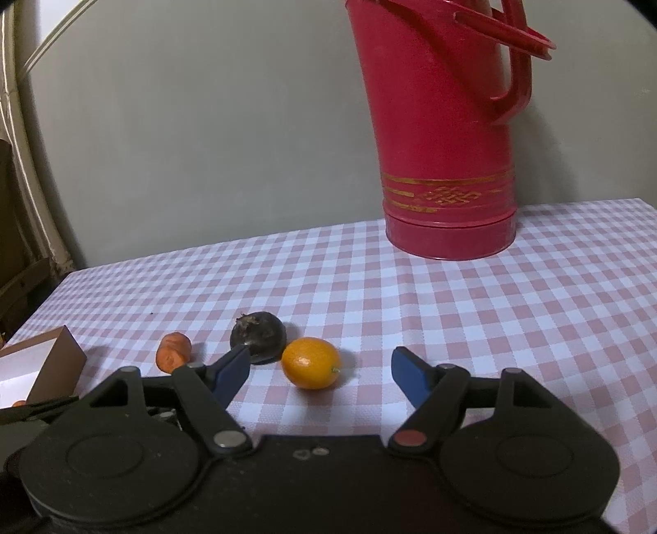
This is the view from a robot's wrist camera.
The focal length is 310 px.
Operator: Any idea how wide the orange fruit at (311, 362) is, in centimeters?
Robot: 3.6 cm.
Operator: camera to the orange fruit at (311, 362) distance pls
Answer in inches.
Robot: 6.7 in.
